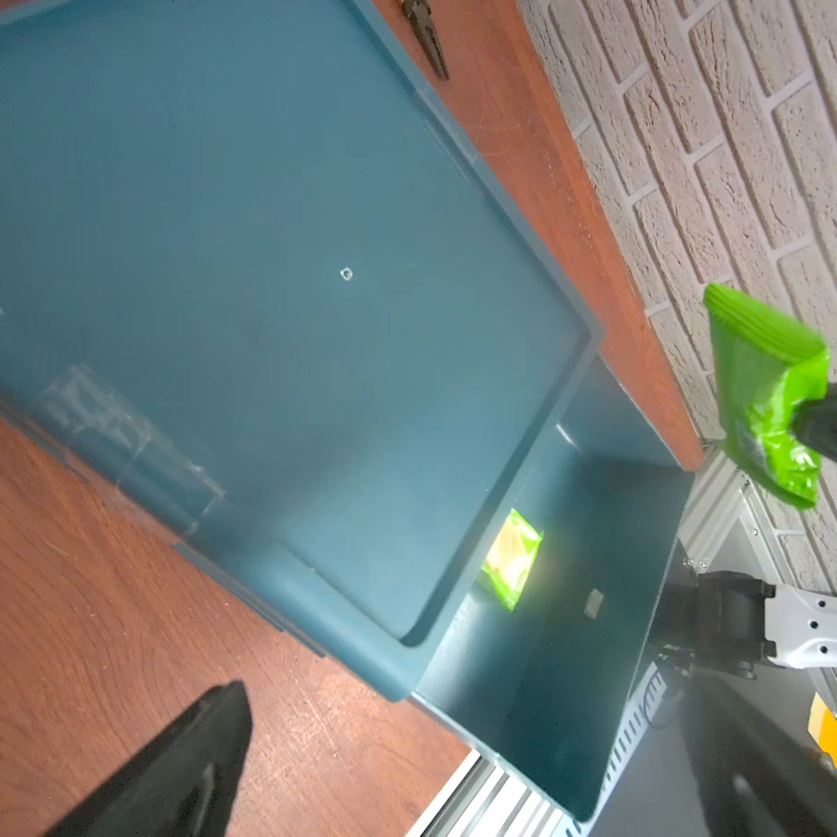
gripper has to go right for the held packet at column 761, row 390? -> yep
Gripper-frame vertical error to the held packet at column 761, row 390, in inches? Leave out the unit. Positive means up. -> 1.1
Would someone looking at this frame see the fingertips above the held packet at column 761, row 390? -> nope
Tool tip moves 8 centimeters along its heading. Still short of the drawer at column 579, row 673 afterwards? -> yep
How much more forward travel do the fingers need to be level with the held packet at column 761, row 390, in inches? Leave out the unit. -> 3.2
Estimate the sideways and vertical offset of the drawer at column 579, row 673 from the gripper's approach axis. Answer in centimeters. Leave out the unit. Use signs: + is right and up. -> [5.7, -12.8]
